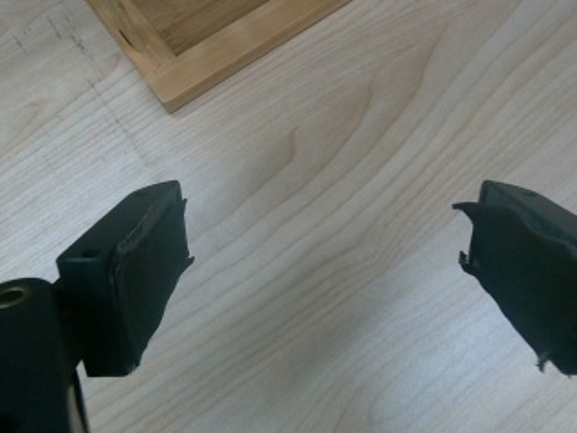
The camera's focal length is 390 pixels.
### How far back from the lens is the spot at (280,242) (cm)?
18.7 cm

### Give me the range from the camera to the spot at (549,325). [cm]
7.6 cm

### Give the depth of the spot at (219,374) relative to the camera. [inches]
6.8 in

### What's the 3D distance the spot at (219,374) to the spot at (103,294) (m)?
0.114 m

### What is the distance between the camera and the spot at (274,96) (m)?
0.208 m

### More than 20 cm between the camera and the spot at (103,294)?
no

